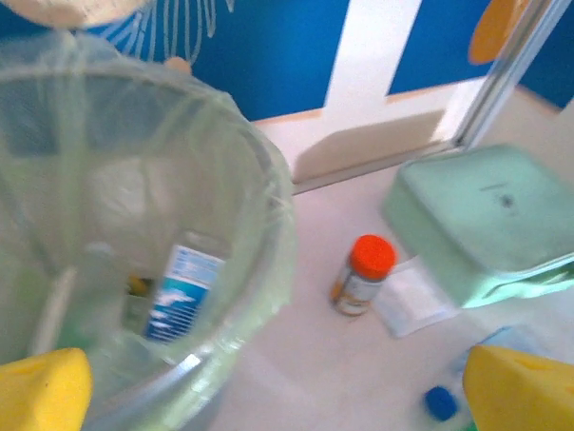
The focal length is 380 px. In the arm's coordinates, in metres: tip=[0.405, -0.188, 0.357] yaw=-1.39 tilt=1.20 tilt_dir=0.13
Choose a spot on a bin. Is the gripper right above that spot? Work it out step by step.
Bin: pixel (251, 181)
Where the gripper would land: below the image
Error right in the image ≈ -0.007 m
Error up in the image ≈ 0.147 m
Image right, in the arm's axes = (cos(yaw), sin(yaw)) = (cos(-1.39), sin(-1.39)) = (0.180, -0.984)
Image up, in the arm's axes = (-sin(yaw), cos(yaw)) = (0.984, 0.180)
Move = error right · image right + error up · image up = -0.007 · (0.180, -0.984) + 0.147 · (0.984, 0.180) = (0.143, 0.033) m
Goal = tip + move = (0.405, -0.188) + (0.143, 0.033) = (0.548, -0.155) m
Length of the move = √(0.143² + 0.033²) = 0.147 m
Lined up (within 0.02 m)? 0.147 ≥ 0.02, so no
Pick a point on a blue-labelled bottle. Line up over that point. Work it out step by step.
Blue-labelled bottle: pixel (180, 290)
Where the gripper would land: below the image
Error right in the image ≈ -0.055 m
Error up in the image ≈ 0.125 m
Image right, in the arm's axes = (cos(yaw), sin(yaw)) = (cos(-1.39), sin(-1.39)) = (0.180, -0.984)
Image up, in the arm's axes = (-sin(yaw), cos(yaw)) = (0.984, 0.180)
Move = error right · image right + error up · image up = -0.055 · (0.180, -0.984) + 0.125 · (0.984, 0.180) = (0.113, 0.077) m
Goal = tip + move = (0.405, -0.188) + (0.113, 0.077) = (0.518, -0.111) m
Length of the move = √(0.113² + 0.077²) = 0.137 m
Lined up before the move (within 0.02 m)? 0.137 ≥ 0.02, so no
